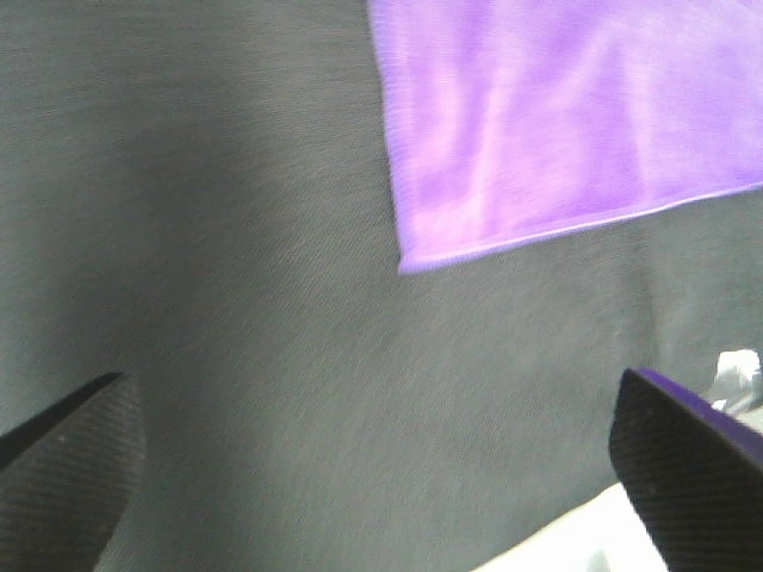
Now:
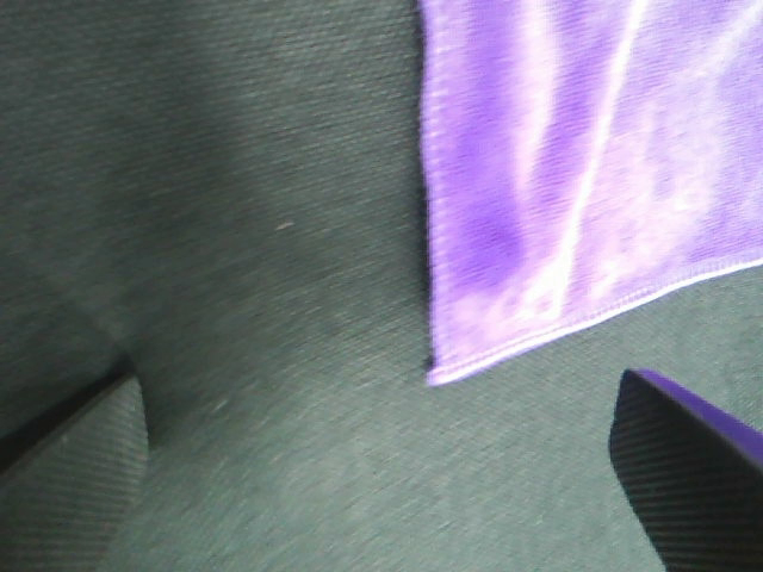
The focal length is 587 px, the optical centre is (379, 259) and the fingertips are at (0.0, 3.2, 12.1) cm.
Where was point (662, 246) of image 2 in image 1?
[546, 203]
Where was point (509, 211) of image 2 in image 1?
[439, 171]
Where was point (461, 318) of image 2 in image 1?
[416, 228]
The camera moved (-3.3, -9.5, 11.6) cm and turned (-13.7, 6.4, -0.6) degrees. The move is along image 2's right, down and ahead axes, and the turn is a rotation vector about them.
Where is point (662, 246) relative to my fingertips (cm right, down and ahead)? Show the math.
Same point in image 1: (546, 203)
Lens distortion: small
Without the rotation = (546, 203) rotated by (13.7, -6.4, 0.6) degrees = (485, 60)
Shift in y = 60 - 246 = -186 px
Pixels from centre = 60 - 259 = -199 px
Depth = (focal length · move down - pixels from centre · move ahead) / shift = (587 · (-9.5) - (-199) · 11.6) / (-186) = (-5576.5 - (-2308.4)) / (-186) = -3268.1 / (-186) = 17.6 cm
Right of the camera = (x - centre x) · depth / focal length = (662 - 379) · 17.6 / 587 = 8.5 cm
Down from the camera = (y - centre y) · depth / focal length = (246 - 259) · 17.6 / 587 = -0.4 cm
Offset = (right, down, depth) - fingertips = (8.5, -0.4, 17.6) - (0.0, 3.2, 12.1) = (8.5, -3.6, 5.5) cm
Between the fingers? no
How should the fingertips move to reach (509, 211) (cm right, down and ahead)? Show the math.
Same point in image 1: (439, 171)
Lens distortion: small
Without the rotation = (439, 171) rotated by (13.7, -6.4, 0.6) degrees = (376, 20)
Shift in y = 20 - 211 = -191 px
Pixels from centre = 20 - 259 = -239 px
Depth = (focal length · move down - pixels from centre · move ahead) / shift = (587 · (-9.5) - (-239) · 11.6) / (-191) = (-5576.5 - (-2772.4)) / (-191) = -2804.1 / (-191) = 14.7 cm
Right of the camera = (x - centre x) · depth / focal length = (509 - 379) · 14.7 / 587 = 3.3 cm
Down from the camera = (y - centre y) · depth / focal length = (211 - 259) · 14.7 / 587 = -1.2 cm
Offset = (right, down, depth) - fingertips = (3.3, -1.2, 14.7) - (0.0, 3.2, 12.1) = (3.3, -4.4, 2.6) cm
Between the fingers? no
